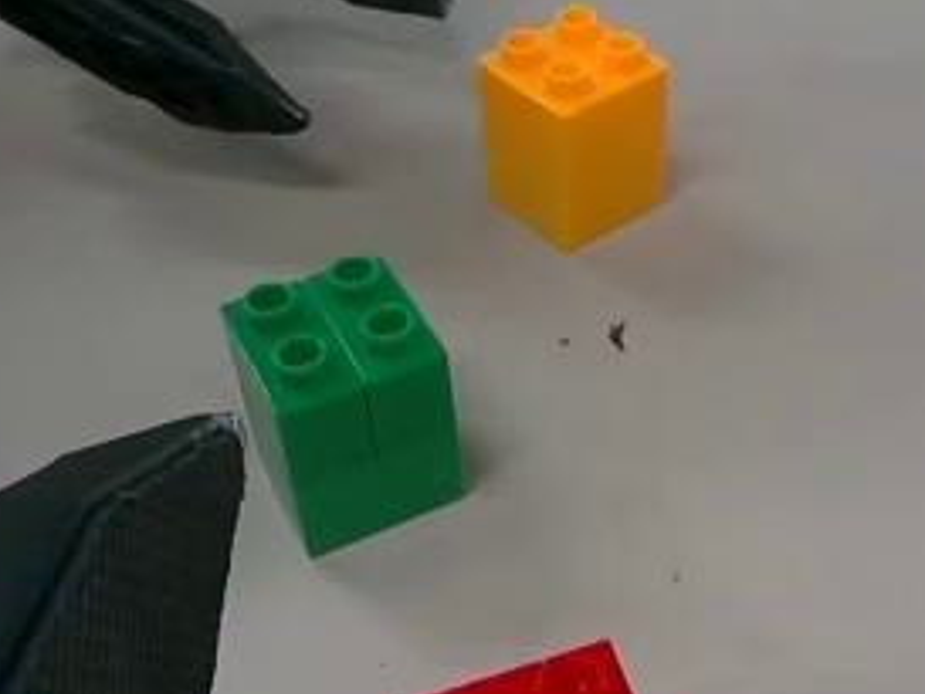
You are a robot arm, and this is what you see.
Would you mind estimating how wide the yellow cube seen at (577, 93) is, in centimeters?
4.0 cm
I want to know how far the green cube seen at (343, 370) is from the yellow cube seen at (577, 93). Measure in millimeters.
88 mm
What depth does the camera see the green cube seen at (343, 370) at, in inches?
8.6 in
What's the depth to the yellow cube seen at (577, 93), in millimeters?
277 mm
